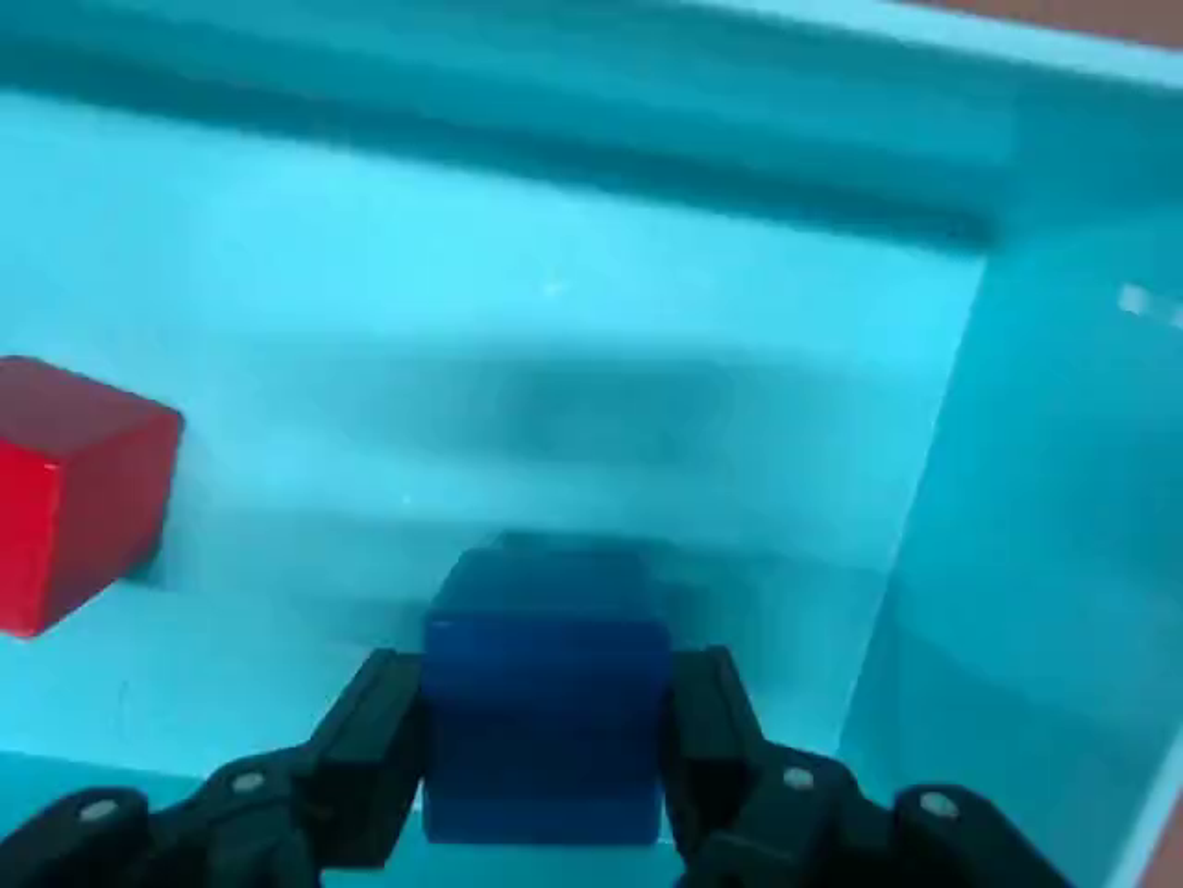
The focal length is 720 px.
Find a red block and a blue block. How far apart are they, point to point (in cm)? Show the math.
Red block: at (84, 489), depth: about 16.9 cm
Blue block: at (548, 711), depth: about 12.6 cm
Gap in the image plane: about 12.0 cm
Depth gap = 16.9 - 12.6 = 4.3 cm
Straight-line distance = sqrt(gap in the image plane^2 + depth gap^2) = sqrt(12.0^2 + 4.3^2) = 12.7 cm
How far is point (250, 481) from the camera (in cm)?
21.0
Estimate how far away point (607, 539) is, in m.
0.216
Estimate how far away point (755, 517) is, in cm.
21.4
